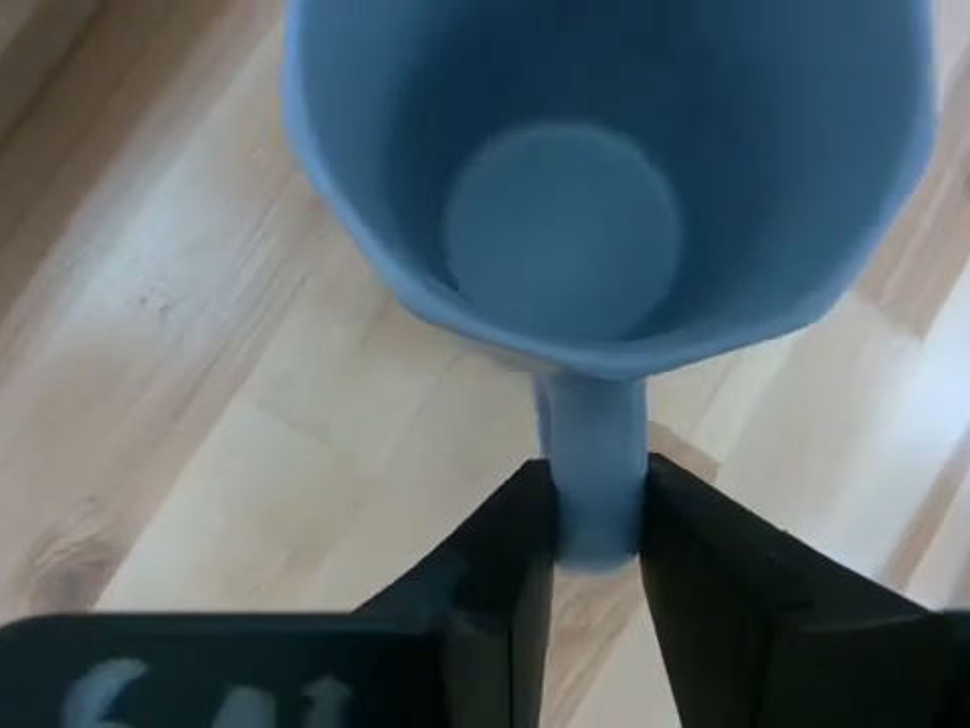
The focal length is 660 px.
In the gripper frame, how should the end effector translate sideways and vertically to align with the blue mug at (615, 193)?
0.3 inches to the right, 1.7 inches up
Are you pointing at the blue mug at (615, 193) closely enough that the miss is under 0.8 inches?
nope
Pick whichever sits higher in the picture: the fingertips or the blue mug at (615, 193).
the blue mug at (615, 193)
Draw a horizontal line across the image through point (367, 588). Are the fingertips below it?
nope
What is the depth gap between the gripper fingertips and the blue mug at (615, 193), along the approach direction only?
2.0 inches
